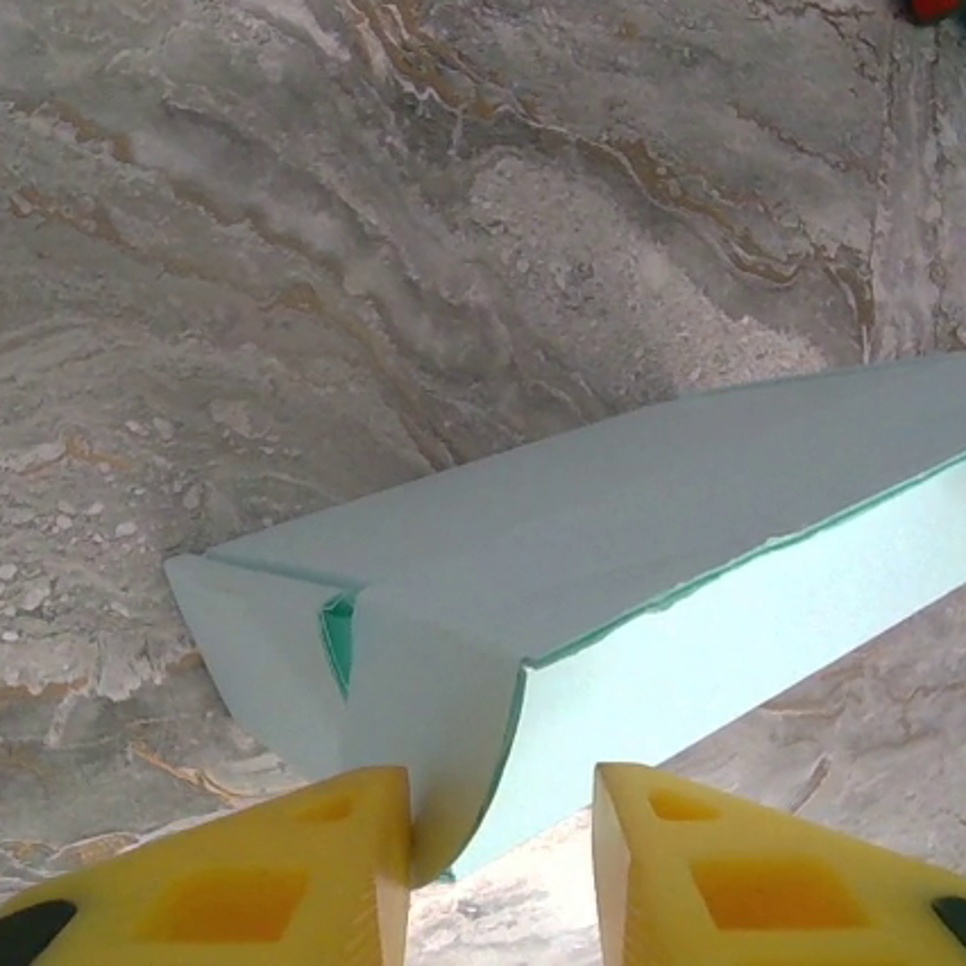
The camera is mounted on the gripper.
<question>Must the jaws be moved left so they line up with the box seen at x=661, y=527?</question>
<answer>Nope.</answer>
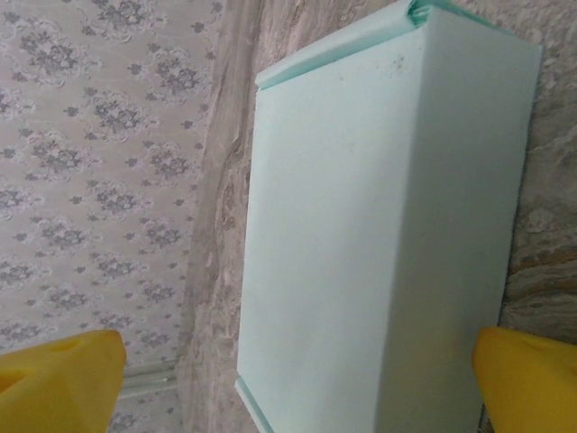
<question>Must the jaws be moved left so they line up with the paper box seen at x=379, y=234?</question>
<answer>Nope.</answer>
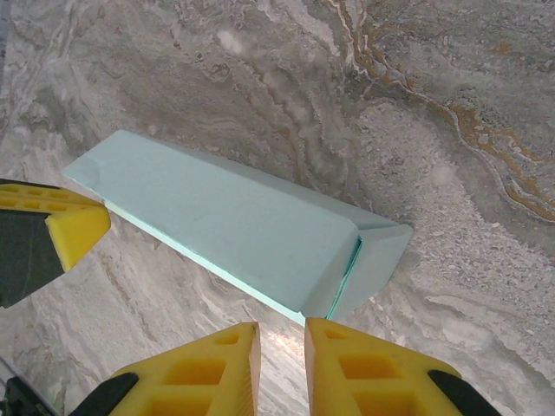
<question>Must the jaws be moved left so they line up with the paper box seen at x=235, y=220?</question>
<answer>Yep.</answer>
